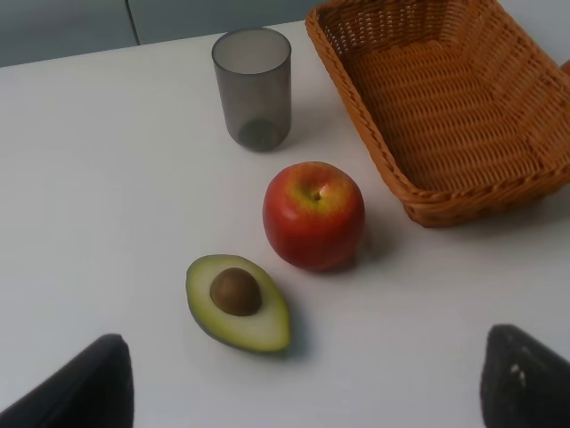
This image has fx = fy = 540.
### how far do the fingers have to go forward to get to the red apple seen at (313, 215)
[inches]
9.6 in

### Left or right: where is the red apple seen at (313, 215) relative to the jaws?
right

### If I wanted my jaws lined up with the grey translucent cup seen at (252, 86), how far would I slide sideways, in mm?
32 mm left

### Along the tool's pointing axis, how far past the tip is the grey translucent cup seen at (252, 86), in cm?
34.6 cm

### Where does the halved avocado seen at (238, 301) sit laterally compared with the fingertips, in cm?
3.7 cm left

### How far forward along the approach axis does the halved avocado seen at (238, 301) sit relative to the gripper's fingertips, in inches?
8.2 in

